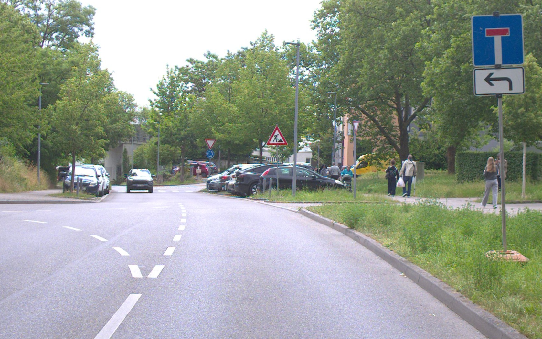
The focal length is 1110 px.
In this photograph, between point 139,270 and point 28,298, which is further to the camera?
point 139,270

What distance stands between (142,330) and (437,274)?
444 cm

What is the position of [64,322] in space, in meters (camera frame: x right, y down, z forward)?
(-1.79, 1.32, 9.61)

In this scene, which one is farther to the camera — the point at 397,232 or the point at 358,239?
the point at 358,239

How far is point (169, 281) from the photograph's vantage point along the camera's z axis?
41.5 feet

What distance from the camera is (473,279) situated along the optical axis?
1075 cm

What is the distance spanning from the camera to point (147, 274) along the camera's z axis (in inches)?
528

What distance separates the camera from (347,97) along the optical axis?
79070mm

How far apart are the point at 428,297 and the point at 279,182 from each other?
3527 cm

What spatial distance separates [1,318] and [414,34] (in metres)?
58.2

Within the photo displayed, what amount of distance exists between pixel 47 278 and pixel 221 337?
4.44 meters

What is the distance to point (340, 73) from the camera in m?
78.2

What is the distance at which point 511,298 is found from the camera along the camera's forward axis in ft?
33.0

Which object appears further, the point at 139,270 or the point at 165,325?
the point at 139,270

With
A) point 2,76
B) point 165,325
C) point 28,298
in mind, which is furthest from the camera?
point 2,76

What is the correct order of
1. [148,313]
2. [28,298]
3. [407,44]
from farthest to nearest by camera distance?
[407,44] > [28,298] > [148,313]

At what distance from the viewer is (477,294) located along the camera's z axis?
10529mm

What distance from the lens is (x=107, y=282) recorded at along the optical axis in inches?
496

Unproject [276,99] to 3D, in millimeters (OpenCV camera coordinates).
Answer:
(307, -3980, 63628)

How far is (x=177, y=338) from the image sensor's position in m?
8.91

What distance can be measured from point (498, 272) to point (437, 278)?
1858 mm

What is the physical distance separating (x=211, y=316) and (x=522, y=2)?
146ft

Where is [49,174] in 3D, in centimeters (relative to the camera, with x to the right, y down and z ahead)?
(-1261, 30, 6317)
